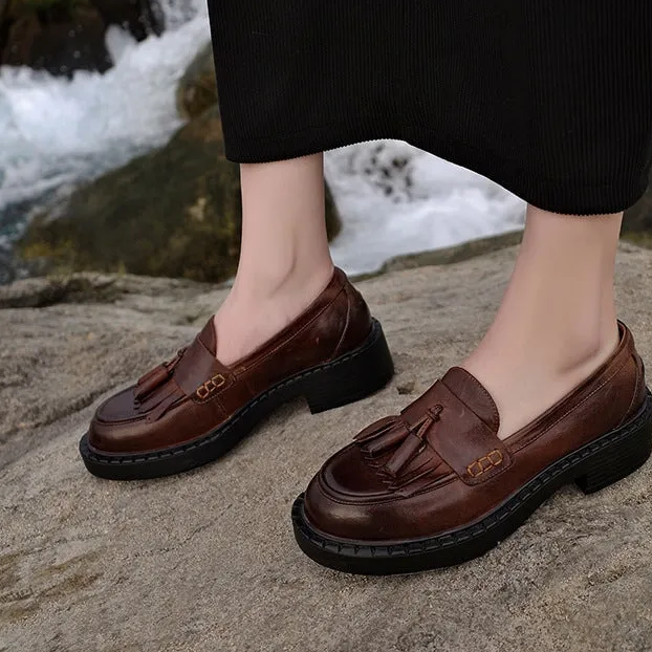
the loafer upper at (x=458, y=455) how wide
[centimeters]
9.4
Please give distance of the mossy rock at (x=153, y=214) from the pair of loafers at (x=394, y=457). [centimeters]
156.6
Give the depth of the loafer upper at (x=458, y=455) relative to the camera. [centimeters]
92.0
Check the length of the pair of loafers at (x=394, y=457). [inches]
14.9
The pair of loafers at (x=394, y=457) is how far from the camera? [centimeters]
92.4
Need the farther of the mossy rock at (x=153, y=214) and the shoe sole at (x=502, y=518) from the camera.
mossy rock
